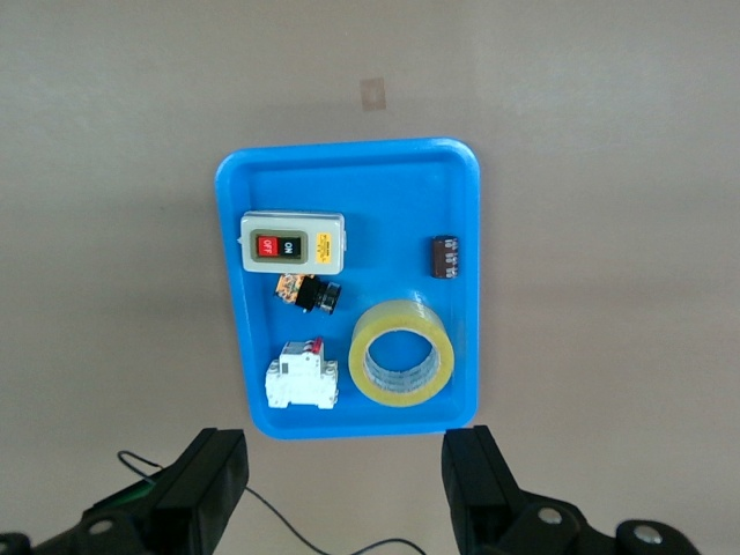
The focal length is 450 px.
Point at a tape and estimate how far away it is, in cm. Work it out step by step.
Location: (407, 387)
Opposite edges: (401, 300), (401, 406)
Apparent span = 406 − 300 = 106 px
Actual span ≈ 11.7 cm
Depth = focal length × actual span / apparent span = 450 × 11.7 / 106 = 49.7 cm
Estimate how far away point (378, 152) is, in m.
0.442
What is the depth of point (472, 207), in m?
0.456
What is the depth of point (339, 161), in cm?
45.3
